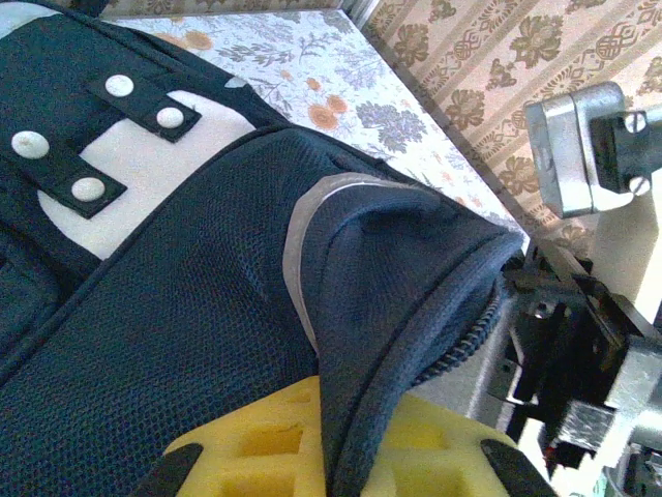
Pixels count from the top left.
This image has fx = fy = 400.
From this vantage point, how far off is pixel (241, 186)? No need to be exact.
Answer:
around 6 in
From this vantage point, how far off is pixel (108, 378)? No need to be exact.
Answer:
around 5 in
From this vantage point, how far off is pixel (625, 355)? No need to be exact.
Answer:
around 4 in
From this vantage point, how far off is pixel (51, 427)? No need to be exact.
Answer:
around 5 in
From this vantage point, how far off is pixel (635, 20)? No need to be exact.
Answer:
around 19 in
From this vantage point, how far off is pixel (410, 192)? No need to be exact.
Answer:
around 4 in
